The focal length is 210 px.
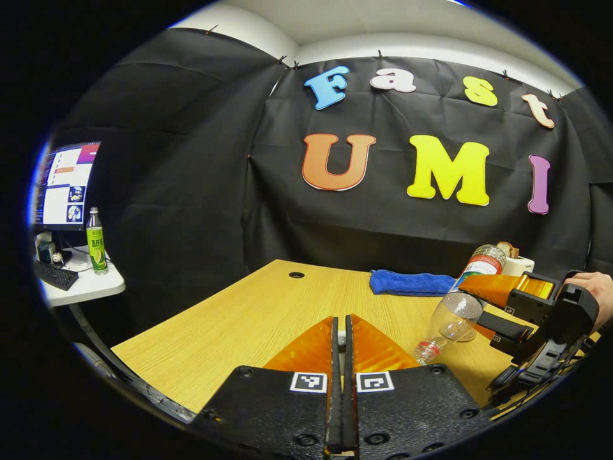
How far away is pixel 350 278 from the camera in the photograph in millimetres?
627

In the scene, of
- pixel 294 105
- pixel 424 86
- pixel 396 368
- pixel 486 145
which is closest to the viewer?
pixel 396 368

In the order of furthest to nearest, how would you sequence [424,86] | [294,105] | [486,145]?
[294,105], [424,86], [486,145]

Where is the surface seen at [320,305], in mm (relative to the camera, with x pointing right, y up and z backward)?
(26, -195, -436)

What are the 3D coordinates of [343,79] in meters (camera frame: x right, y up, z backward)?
(0.141, 0.920, -0.787)

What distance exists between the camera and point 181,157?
0.61 metres

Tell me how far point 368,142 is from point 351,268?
0.58 metres

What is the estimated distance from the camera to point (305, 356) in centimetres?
9.0

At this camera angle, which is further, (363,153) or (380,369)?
(363,153)

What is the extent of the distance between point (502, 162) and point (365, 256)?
72.6cm

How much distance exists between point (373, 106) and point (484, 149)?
1.771 feet

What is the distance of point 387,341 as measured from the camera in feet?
0.32

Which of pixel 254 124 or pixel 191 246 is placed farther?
pixel 254 124

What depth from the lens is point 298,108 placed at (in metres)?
0.87

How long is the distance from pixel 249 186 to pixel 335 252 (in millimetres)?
504

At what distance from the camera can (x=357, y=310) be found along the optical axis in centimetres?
41.4

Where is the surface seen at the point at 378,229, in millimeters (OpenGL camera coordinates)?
(250, 1, -675)

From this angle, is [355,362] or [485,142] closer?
[355,362]

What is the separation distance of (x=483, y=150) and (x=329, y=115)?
0.71 m

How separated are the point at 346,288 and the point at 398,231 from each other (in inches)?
11.64

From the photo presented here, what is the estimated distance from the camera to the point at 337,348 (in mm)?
96

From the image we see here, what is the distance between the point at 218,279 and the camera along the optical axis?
781mm

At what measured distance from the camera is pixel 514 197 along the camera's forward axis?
450 millimetres
